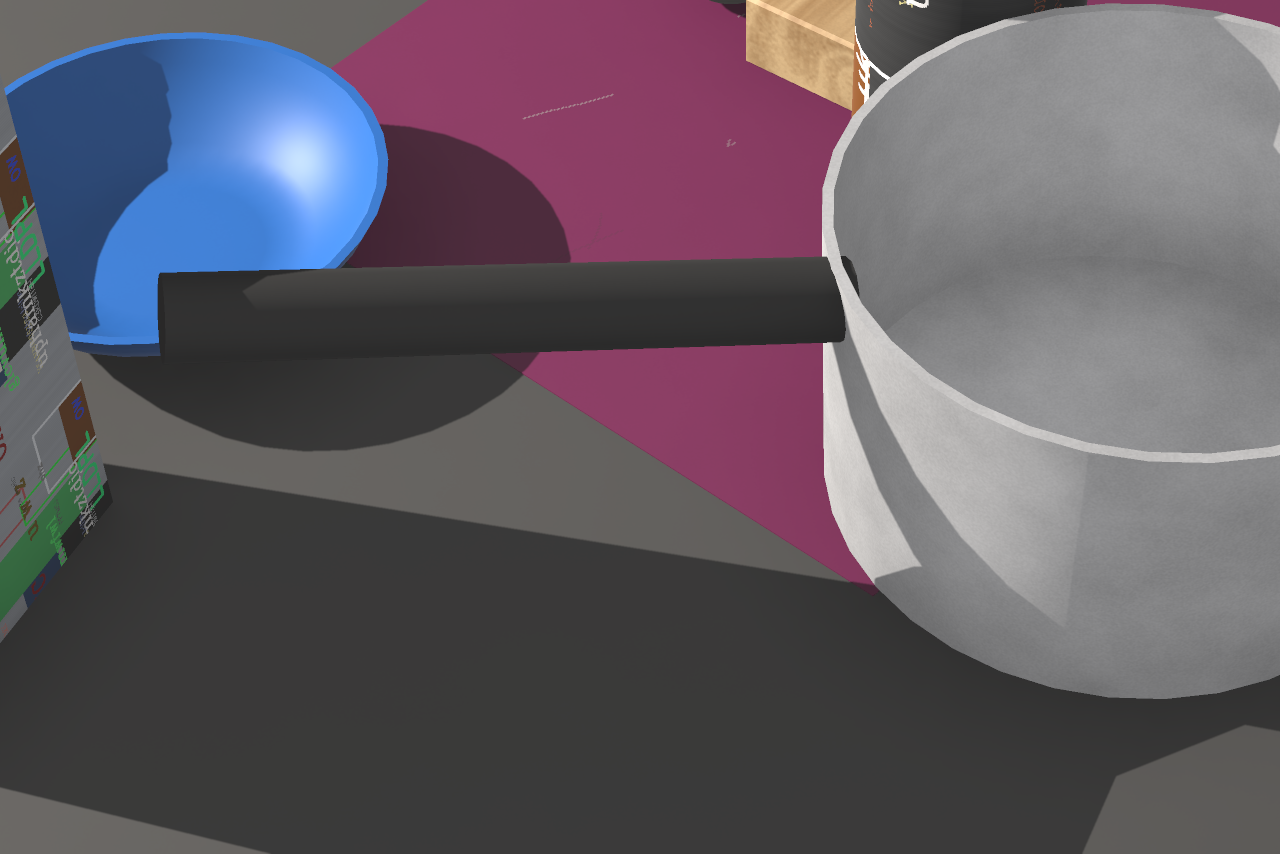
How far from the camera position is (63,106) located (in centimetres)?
84.2

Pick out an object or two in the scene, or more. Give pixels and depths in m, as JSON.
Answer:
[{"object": "pot", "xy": [1018, 284], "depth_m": 0.802}]

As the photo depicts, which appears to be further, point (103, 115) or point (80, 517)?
point (103, 115)

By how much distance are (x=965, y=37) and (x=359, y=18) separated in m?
0.247

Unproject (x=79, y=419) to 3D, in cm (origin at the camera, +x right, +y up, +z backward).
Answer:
(-15.1, 0.2, -72.9)

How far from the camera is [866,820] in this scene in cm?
68.1

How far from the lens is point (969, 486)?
0.665 meters

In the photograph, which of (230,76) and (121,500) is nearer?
(121,500)

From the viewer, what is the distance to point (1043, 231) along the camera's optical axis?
80.1 centimetres

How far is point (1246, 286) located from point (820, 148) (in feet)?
0.462

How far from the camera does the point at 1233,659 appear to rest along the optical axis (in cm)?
69.4

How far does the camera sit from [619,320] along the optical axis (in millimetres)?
663

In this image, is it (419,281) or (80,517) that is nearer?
(419,281)

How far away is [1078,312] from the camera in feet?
2.604

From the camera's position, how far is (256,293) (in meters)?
0.642

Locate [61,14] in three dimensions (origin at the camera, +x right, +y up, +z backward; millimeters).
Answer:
(-194, 138, -909)

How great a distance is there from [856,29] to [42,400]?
257mm

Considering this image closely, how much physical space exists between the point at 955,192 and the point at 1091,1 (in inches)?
6.04
